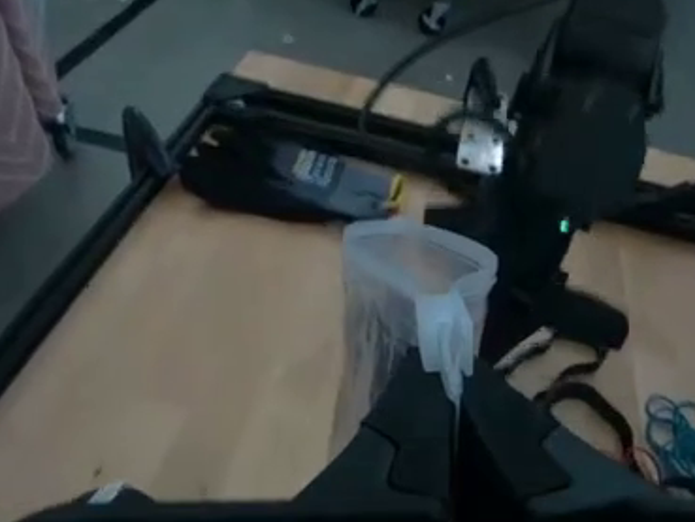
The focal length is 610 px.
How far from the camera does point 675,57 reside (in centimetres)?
281.5

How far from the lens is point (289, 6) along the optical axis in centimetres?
272.6

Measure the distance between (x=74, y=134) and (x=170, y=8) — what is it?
103.0 cm

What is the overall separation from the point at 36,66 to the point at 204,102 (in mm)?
859

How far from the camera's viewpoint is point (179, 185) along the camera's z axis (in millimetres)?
626

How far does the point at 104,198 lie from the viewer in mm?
1660

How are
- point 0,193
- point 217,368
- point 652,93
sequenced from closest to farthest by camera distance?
point 652,93
point 217,368
point 0,193

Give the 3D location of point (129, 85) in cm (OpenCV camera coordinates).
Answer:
(-74.3, -59.9, 214.3)

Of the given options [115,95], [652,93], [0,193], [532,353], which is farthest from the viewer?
[115,95]

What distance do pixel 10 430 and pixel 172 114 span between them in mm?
1765

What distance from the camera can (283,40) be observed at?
249.8 cm

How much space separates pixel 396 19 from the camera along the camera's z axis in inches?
108.70

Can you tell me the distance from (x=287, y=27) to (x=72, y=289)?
2.32 m

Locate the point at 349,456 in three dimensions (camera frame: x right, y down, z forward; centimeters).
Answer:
(0.0, 2.1, 6.7)

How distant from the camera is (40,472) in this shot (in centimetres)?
40.8

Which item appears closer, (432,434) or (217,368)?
(432,434)

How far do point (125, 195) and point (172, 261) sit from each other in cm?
8.3

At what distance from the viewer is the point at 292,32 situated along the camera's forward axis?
255.9 centimetres

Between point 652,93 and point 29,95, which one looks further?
point 29,95

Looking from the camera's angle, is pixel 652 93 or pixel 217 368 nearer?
pixel 652 93

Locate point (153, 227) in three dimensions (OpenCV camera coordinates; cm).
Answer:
(-17.9, -3.1, 58.0)

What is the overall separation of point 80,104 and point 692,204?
191.0 centimetres

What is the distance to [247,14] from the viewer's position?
263.7cm
